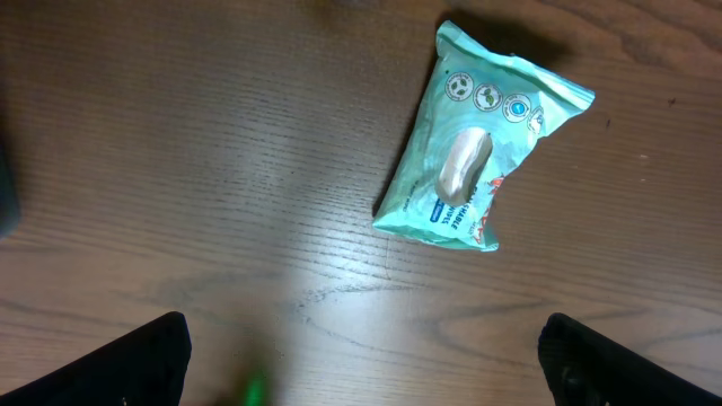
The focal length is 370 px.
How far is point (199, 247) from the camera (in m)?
0.259
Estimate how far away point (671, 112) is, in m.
0.225
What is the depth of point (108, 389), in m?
0.067
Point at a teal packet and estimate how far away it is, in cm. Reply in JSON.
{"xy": [498, 102], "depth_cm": 18.1}
